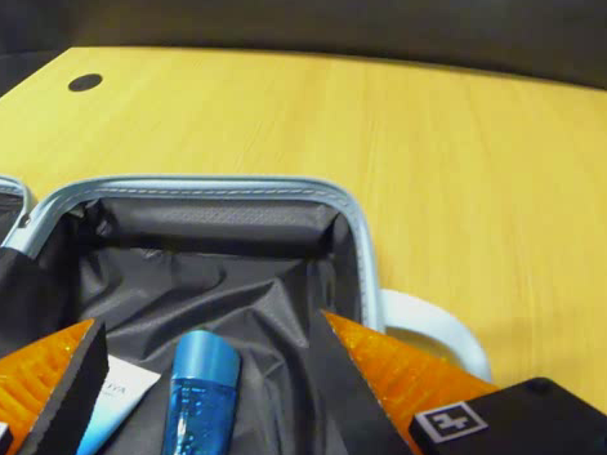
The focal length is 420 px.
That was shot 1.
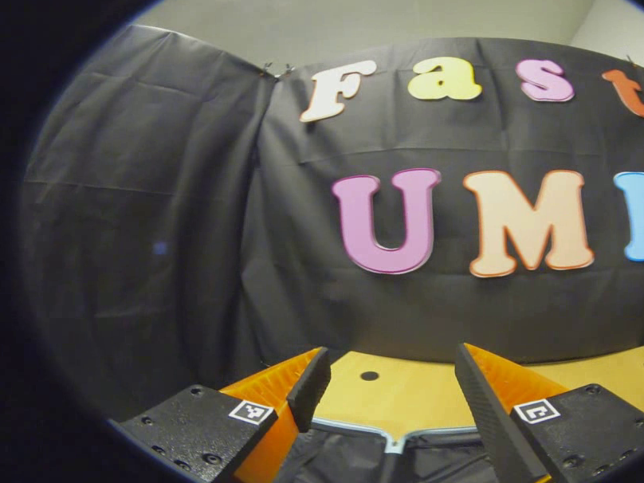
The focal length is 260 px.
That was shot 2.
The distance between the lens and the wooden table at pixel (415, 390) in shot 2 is 51.0 cm.
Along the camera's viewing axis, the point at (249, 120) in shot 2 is 91.4 cm out.
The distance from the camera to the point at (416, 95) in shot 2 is 62.3 cm.
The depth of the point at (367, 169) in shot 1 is 40.6 cm.
